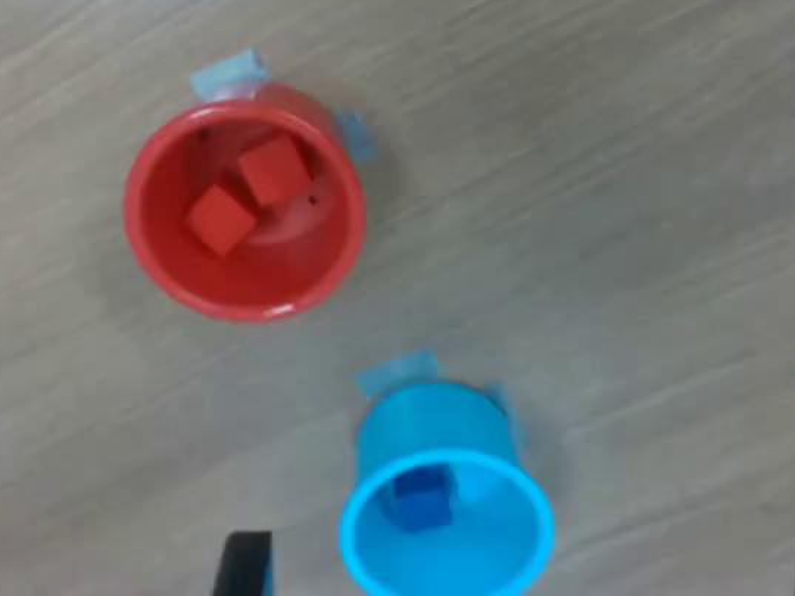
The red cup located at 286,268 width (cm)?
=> 9.5 cm
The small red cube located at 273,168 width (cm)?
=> 2.6 cm
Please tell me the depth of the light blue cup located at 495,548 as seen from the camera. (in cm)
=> 46.4 cm
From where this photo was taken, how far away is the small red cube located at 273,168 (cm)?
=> 38.7 cm
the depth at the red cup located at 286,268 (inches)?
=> 16.1 in
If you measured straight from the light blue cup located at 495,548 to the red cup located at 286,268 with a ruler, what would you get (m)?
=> 0.186 m
